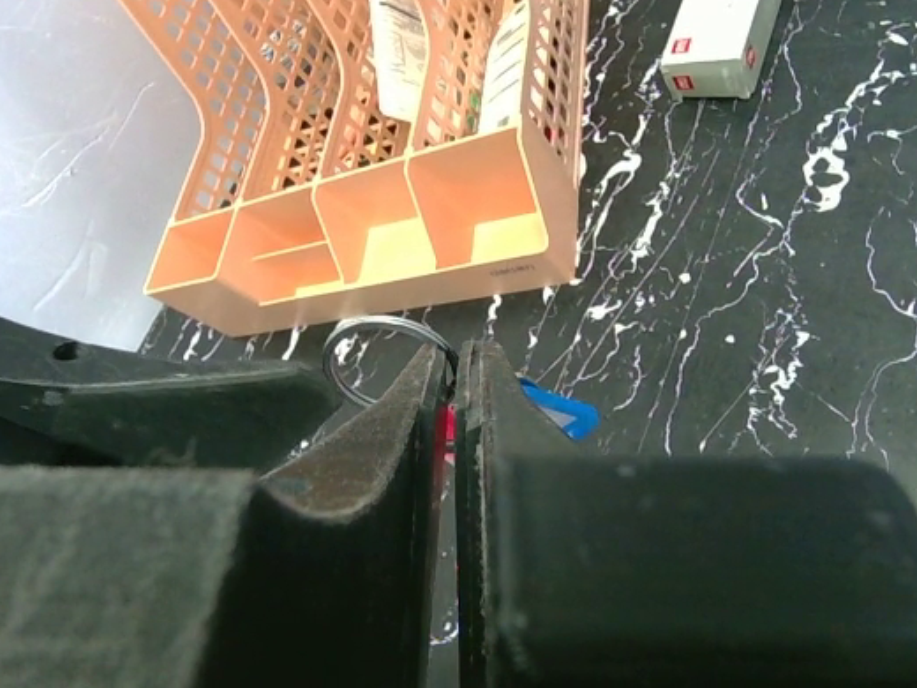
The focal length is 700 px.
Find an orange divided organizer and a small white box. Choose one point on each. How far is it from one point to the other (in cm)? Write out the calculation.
Orange divided organizer: pixel (325, 209), depth ≈ 48.7 cm
Small white box: pixel (716, 44), depth ≈ 44.0 cm
Offset across the image ≈ 27.9 cm
Depth offset = 48.7 - 44.0 = 4.7 cm
Total distance = √(offset across the image² + depth offset²) = √(27.9² + 4.7²) = 28.3 cm
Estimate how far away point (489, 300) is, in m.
0.479
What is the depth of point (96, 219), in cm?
64.4
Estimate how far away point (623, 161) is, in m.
0.478
